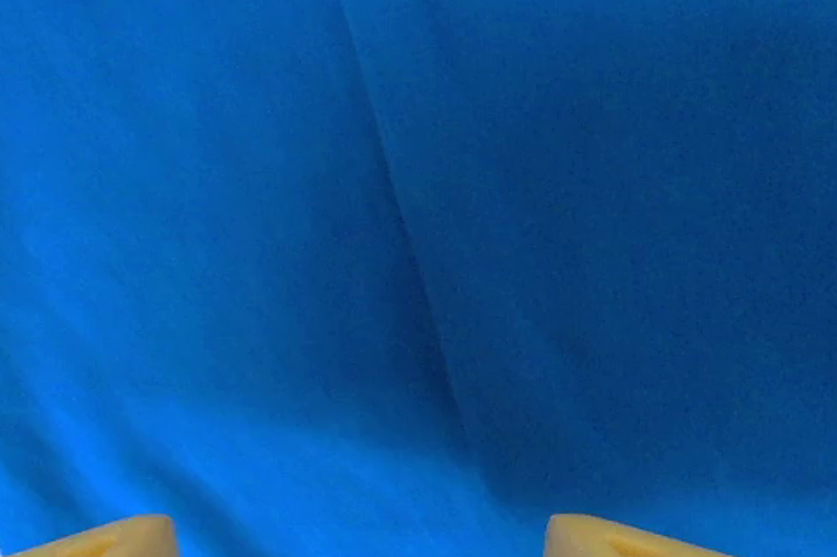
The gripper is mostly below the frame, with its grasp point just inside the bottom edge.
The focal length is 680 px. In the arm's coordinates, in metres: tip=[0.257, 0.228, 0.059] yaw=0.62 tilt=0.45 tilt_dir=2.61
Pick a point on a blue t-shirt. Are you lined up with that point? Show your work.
Blue t-shirt: at (358, 224)
Where the gripper would land: (404, 450)
Offset right in the picture: about -0.009 m
Offset up in the picture: about 0.047 m
Picture right, in the arm's axes = (cos(yaw), sin(yaw)) = (cos(0.62), sin(0.62)) = (0.814, 0.581)
Picture up, in the arm's axes = (-sin(yaw), cos(yaw)) = (-0.581, 0.814)
Move = offset right * picture right + offset up * picture up = -0.009 * (0.814, 0.581) + 0.047 * (-0.581, 0.814) = (-0.035, 0.033) m
Goal = tip + move = (0.257, 0.228) + (-0.035, 0.033) = (0.222, 0.261) m
Distance to move = sqrt((-0.035)^2 + 0.033^2) = 0.048 m
Lined up (within 0.02 m)? 0.048 >= 0.02, so no
